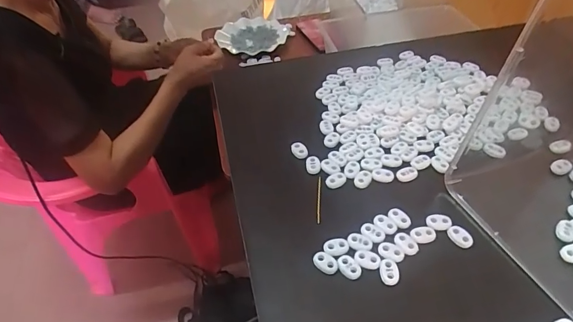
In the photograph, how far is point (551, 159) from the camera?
402 millimetres

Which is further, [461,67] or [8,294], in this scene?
[8,294]

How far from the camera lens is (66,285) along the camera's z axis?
1196 millimetres

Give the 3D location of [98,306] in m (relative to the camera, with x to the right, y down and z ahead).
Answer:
(-0.573, 0.443, 1.169)

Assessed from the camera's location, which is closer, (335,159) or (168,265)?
(335,159)

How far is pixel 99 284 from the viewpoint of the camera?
1.097 m

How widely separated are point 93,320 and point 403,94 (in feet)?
3.791

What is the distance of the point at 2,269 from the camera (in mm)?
1241

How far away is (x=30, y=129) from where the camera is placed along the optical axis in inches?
27.33

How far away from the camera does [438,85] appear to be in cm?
49.0

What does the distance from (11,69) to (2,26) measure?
68mm

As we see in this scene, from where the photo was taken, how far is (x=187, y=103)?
2.554 ft

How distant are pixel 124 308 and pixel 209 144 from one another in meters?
0.645

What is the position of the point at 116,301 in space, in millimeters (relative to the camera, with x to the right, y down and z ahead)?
(-508, 420, 1146)

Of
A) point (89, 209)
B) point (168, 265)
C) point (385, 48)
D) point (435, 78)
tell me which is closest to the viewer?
point (435, 78)

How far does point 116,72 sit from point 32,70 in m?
0.456

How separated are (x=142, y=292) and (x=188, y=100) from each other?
646 mm

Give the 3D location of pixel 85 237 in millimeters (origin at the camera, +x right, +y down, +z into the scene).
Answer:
(-491, 187, 934)

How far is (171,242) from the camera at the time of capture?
1.018m

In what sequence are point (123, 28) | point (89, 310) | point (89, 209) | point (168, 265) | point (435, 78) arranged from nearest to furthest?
point (435, 78)
point (89, 209)
point (168, 265)
point (89, 310)
point (123, 28)

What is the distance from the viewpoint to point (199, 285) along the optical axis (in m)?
1.099

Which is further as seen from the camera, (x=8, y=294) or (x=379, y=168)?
(x=8, y=294)

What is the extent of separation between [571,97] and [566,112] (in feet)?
0.054
